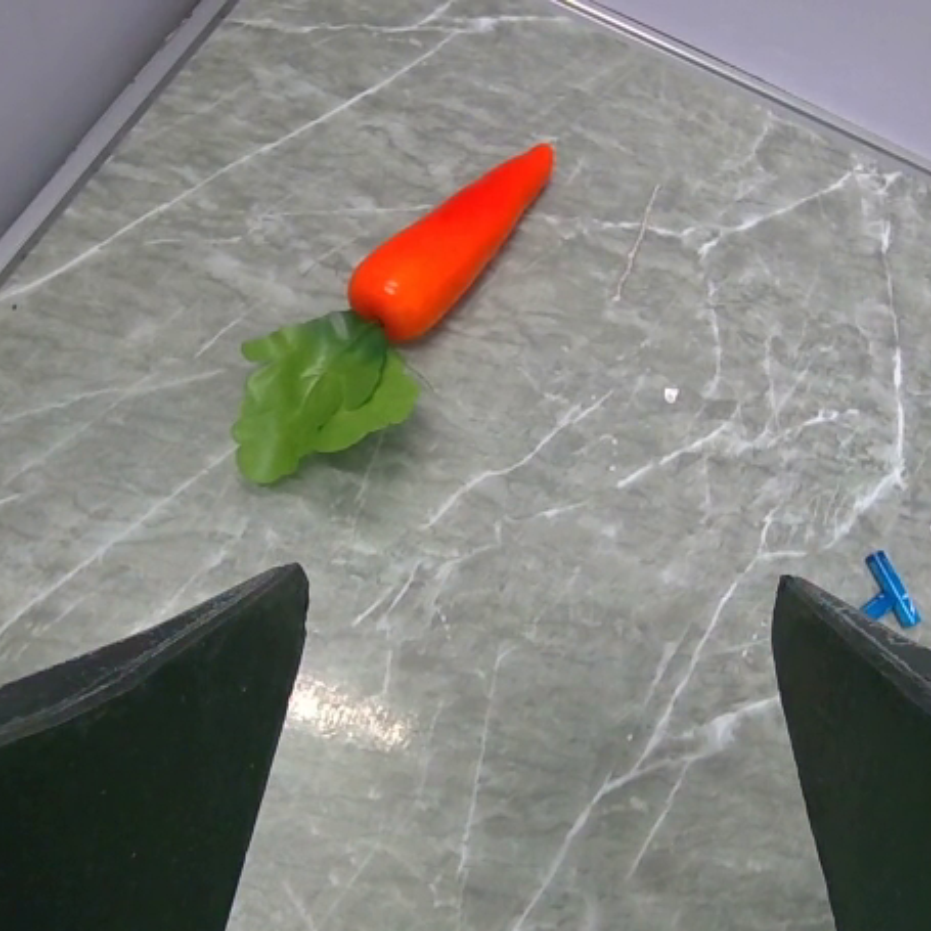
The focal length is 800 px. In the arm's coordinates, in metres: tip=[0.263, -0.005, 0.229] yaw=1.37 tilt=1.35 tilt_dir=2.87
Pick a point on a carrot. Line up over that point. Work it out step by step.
Carrot: at (424, 267)
Where the gripper would land: (409, 755)
Gap right in the image ≈ -0.019 m
Gap up in the image ≈ 0.226 m
Image right, in the arm's axes = (cos(yaw), sin(yaw)) = (cos(1.37), sin(1.37)) = (0.199, 0.980)
Image up, in the arm's axes = (-sin(yaw), cos(yaw)) = (-0.980, 0.199)
Move = gap right × image right + gap up × image up = -0.019 × (0.199, 0.980) + 0.226 × (-0.980, 0.199) = (-0.225, 0.026) m
Goal = tip + move = (0.263, -0.005) + (-0.225, 0.026) = (0.038, 0.021) m
Length of the move = √((-0.225)² + 0.026²) = 0.226 m
Already lined up (within 0.02 m)? 0.226 ≥ 0.02, so no
